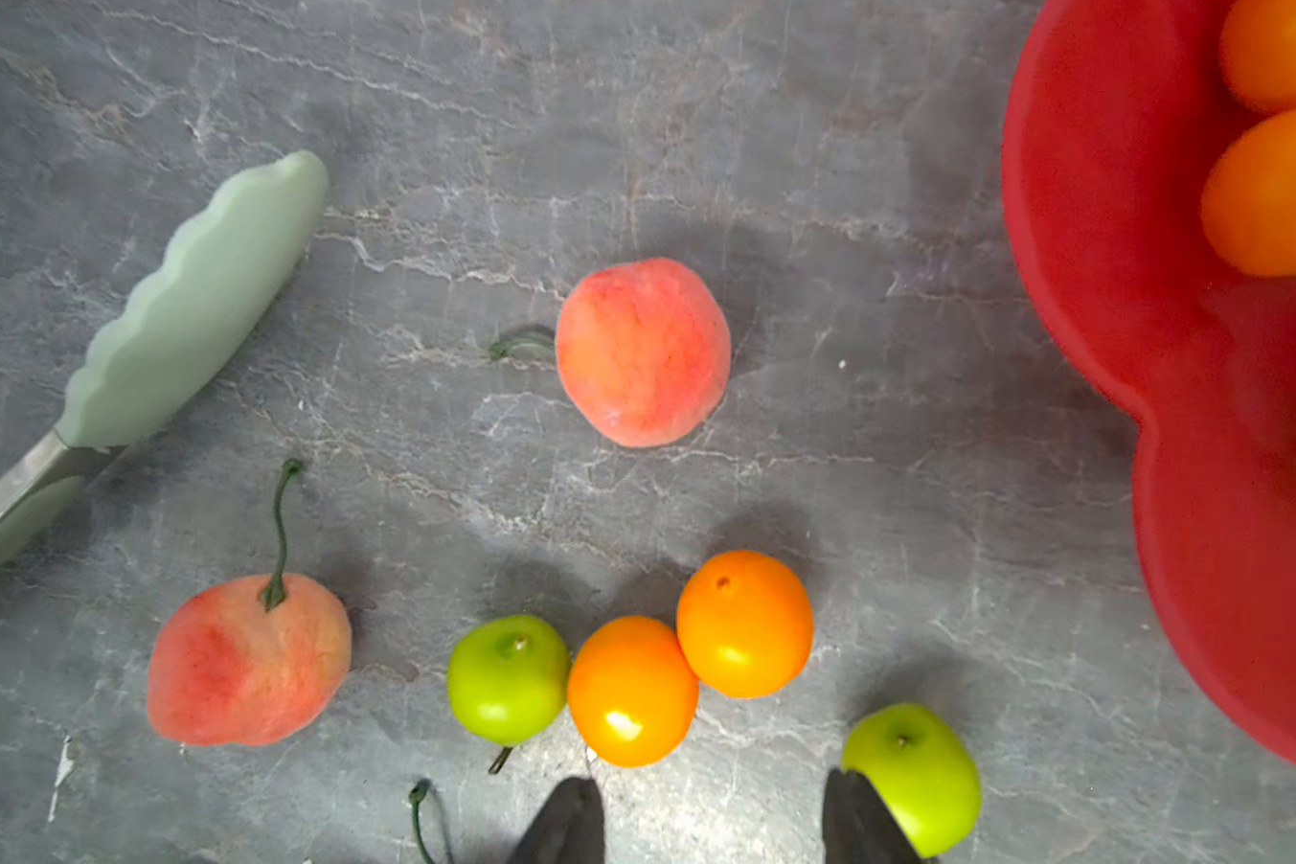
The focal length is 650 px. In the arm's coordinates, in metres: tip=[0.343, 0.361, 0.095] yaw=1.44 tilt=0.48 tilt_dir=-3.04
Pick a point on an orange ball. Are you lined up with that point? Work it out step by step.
Orange ball: at (745, 607)
Going straight down, the gripper lands at: (731, 673)
Error right in the image ≈ 0.003 m
Error up in the image ≈ 0.015 m
Image right, in the arm's axes = (cos(yaw), sin(yaw)) = (cos(1.44), sin(1.44)) = (0.130, 0.991)
Image up, in the arm's axes = (-sin(yaw), cos(yaw)) = (-0.991, 0.130)
Move = error right × image right + error up × image up = 0.003 × (0.130, 0.991) + 0.015 × (-0.991, 0.130) = (-0.014, 0.005) m
New position = tip + move = (0.343, 0.361) + (-0.014, 0.005) = (0.329, 0.366) m
Length of the move = √((-0.014)² + 0.005²) = 0.015 m
Lined up (within 0.02 m)? 0.015 < 0.02, so yes
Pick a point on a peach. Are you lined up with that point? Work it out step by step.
Peach: at (644, 332)
Going straight down, the gripper lands at: (731, 673)
Error right in the image ≈ -0.017 m
Error up in the image ≈ 0.072 m
Image right, in the arm's axes = (cos(yaw), sin(yaw)) = (cos(1.44), sin(1.44)) = (0.130, 0.991)
Image up, in the arm's axes = (-sin(yaw), cos(yaw)) = (-0.991, 0.130)
Move = error right × image right + error up × image up = -0.017 × (0.130, 0.991) + 0.072 × (-0.991, 0.130) = (-0.074, -0.007) m
New position = tip + move = (0.343, 0.361) + (-0.074, -0.007) = (0.269, 0.354) m
Length of the move = √((-0.074)² + (-0.007)²) = 0.074 m
Lined up (within 0.02 m)? 0.074 ≥ 0.02, so no
